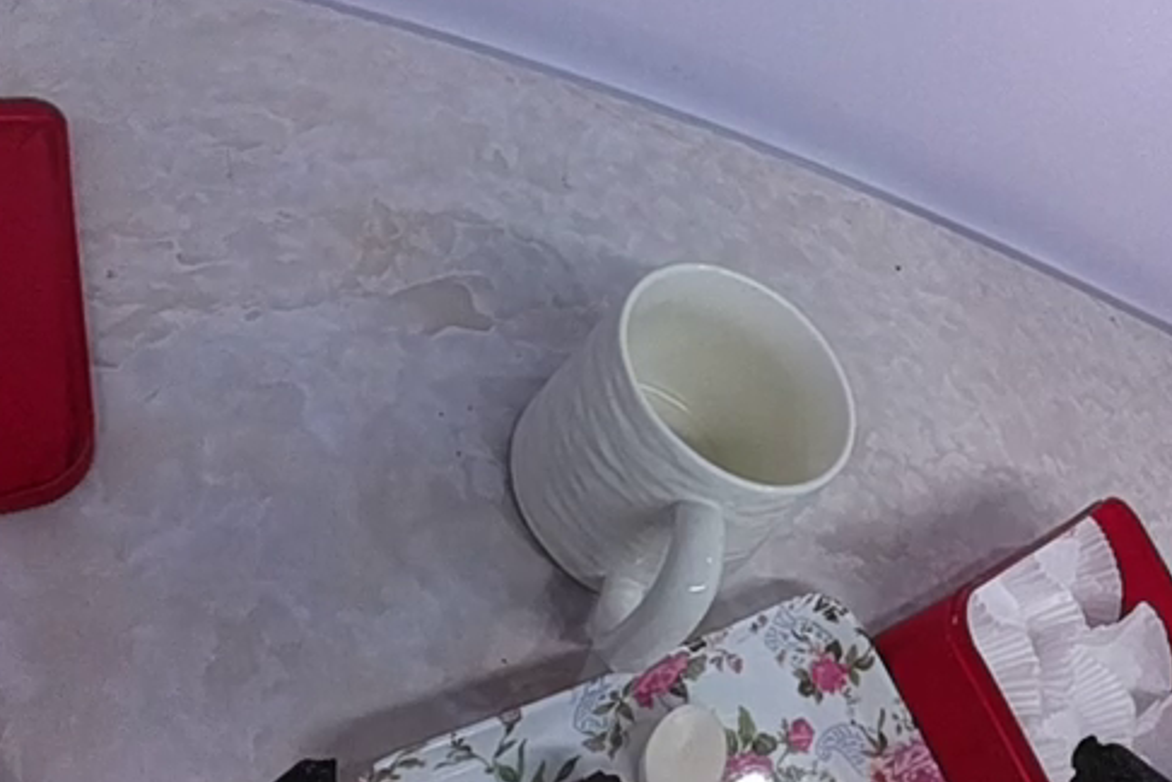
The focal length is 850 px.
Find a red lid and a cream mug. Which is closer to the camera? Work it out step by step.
Red lid: at (8, 370), depth ~ 21.7 cm
Cream mug: at (640, 413), depth ~ 24.5 cm
Comparison: 21.7 < 24.5
Closer to the camera: red lid
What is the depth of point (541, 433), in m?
0.286
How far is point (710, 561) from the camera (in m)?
0.239
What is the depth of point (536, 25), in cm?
46.8
